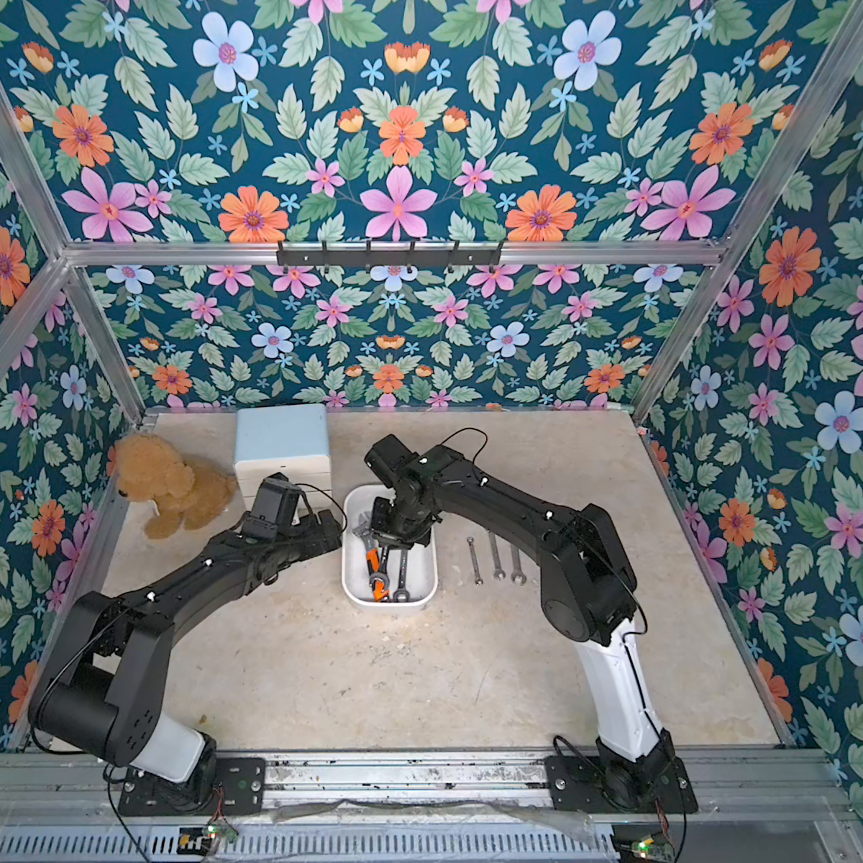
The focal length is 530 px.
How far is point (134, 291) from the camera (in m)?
1.030
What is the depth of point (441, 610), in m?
0.923
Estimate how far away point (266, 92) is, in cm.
76.7
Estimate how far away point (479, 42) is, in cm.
72.1
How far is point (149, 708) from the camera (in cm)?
46.7
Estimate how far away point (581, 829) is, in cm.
70.6
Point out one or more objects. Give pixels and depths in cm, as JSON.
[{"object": "black hook rail", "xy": [413, 257], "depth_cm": 94.0}, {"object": "brown teddy bear", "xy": [182, 490], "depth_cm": 92.2}, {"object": "aluminium front rail", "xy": [1, 806], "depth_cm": 74.0}]
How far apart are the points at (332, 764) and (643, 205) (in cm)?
104.2
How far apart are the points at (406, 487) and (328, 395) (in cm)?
57.4
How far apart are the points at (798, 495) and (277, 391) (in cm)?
99.4
